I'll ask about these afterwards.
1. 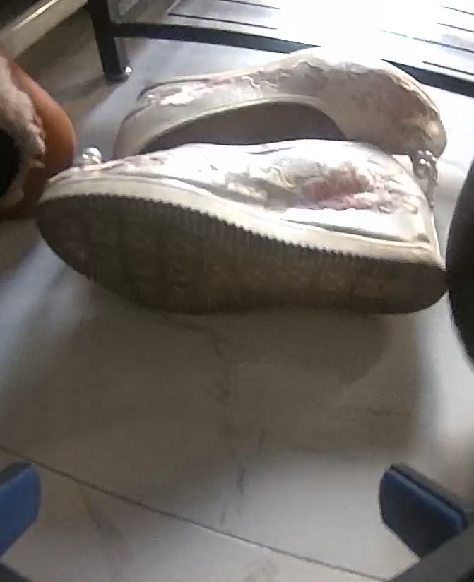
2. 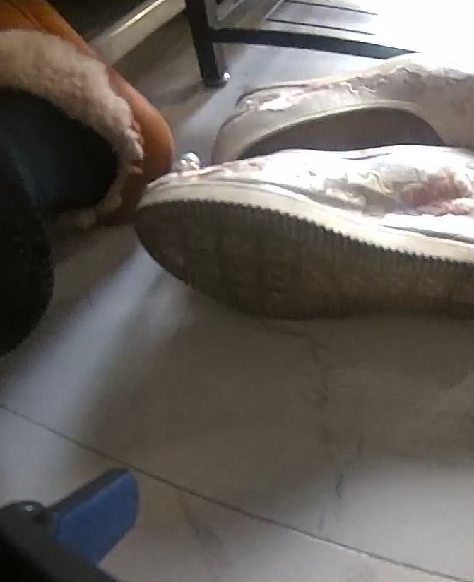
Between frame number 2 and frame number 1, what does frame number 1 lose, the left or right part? Left
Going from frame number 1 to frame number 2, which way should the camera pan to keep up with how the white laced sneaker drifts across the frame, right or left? Right
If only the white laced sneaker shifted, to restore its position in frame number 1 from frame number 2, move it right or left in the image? Left
